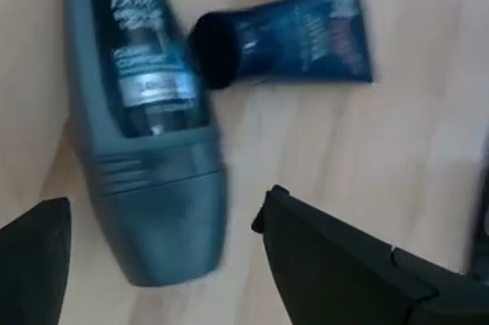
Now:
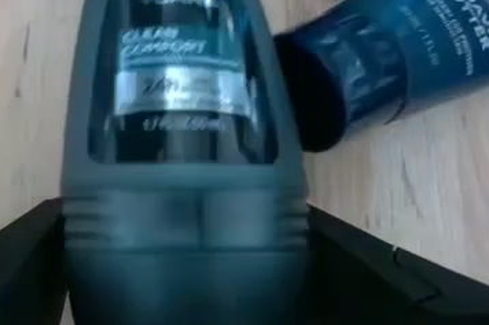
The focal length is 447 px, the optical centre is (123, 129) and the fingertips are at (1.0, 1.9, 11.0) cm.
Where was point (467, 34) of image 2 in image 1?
[307, 49]
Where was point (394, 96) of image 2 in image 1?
[264, 71]
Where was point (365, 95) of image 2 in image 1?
[250, 64]
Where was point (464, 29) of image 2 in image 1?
[307, 45]
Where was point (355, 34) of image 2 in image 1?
[257, 27]
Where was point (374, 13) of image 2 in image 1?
[270, 19]
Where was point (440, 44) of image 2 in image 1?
[293, 49]
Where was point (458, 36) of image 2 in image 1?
[303, 48]
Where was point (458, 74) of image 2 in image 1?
[297, 69]
